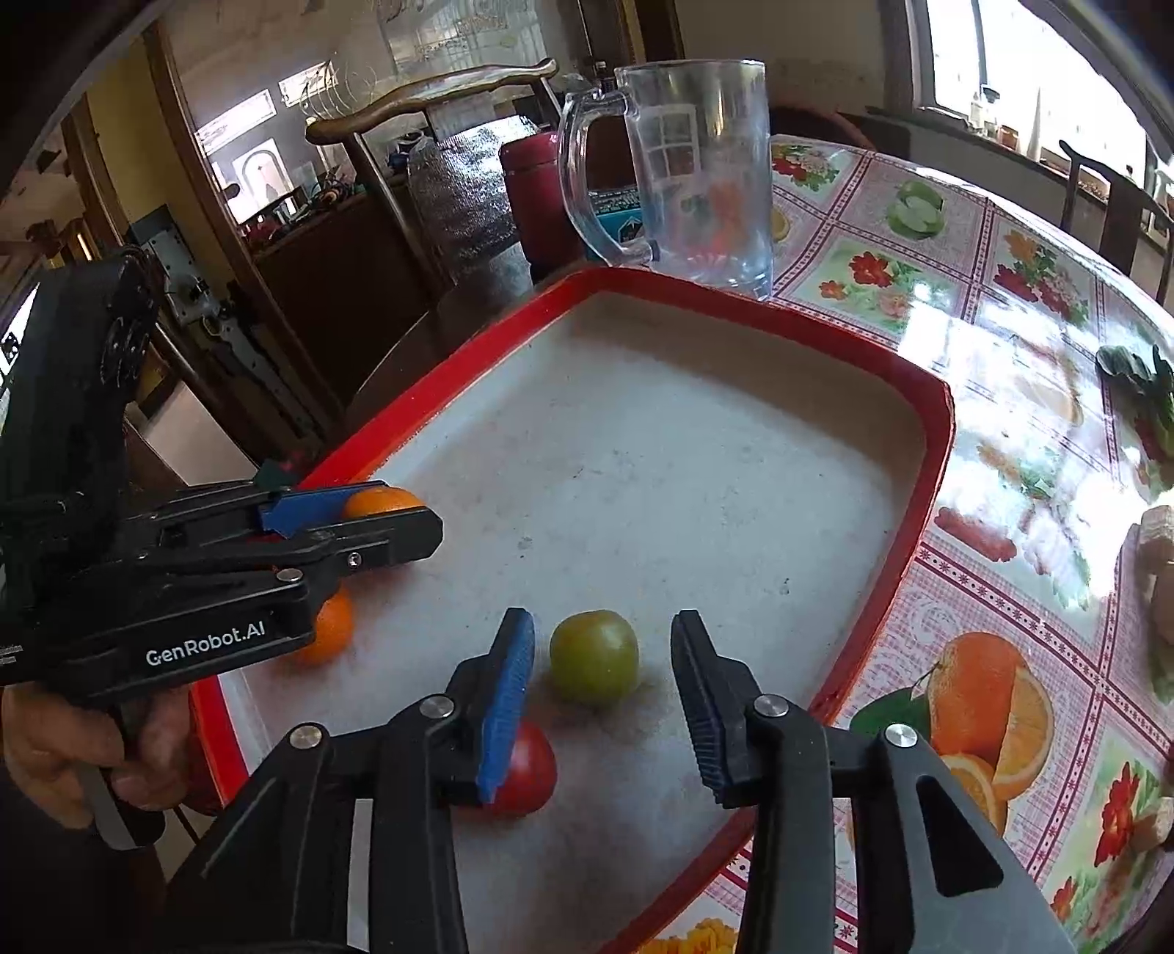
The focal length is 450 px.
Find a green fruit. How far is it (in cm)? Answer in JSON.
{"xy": [593, 647], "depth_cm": 11.8}
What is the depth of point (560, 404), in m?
0.210
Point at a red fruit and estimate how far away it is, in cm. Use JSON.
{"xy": [532, 776], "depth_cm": 9.9}
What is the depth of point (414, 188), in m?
0.478
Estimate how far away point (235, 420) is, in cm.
80.2
